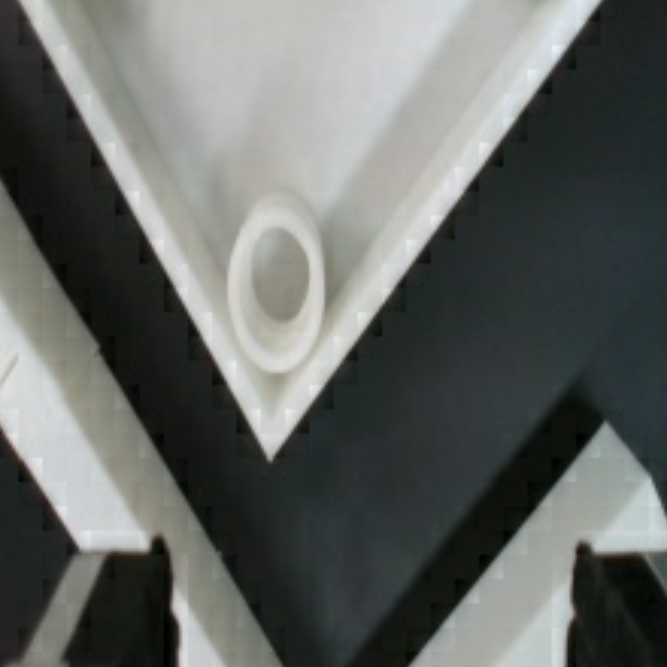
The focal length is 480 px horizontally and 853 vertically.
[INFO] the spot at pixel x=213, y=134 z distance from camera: 17 centimetres
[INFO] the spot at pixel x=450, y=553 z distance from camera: 21 centimetres
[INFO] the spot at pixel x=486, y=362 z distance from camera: 19 centimetres
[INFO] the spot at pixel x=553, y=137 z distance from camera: 18 centimetres
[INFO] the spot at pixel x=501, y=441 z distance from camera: 20 centimetres
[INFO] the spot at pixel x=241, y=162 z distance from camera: 17 centimetres
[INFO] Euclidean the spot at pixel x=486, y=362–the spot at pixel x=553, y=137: 5 centimetres
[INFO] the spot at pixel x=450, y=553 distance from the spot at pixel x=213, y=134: 14 centimetres
